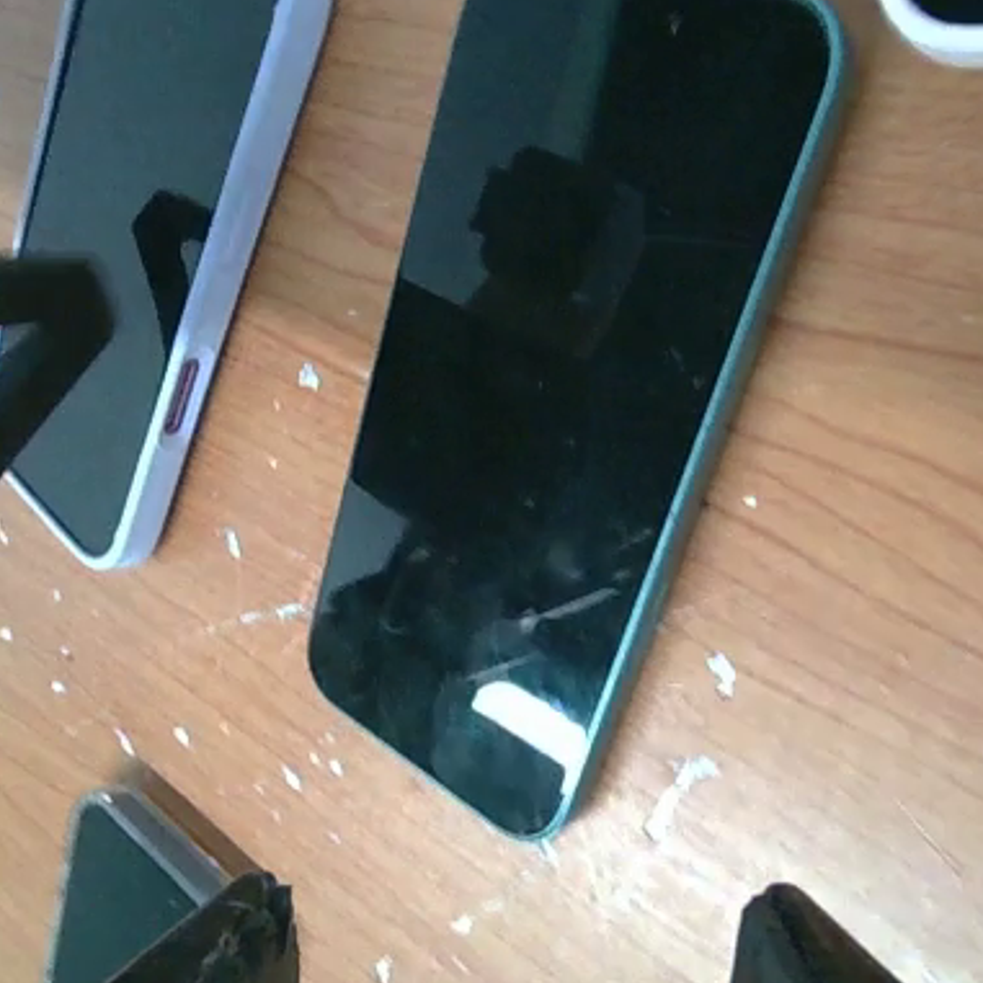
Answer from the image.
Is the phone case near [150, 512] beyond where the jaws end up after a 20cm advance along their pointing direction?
No.
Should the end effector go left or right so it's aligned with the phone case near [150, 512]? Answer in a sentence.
To line up with the phone case near [150, 512], the gripper must shift left.
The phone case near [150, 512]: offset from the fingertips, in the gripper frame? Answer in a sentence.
The fingertips will meet the phone case near [150, 512] after a gripper-frame move of 8.9cm to the left, 2.6cm down and 15.1cm forward.
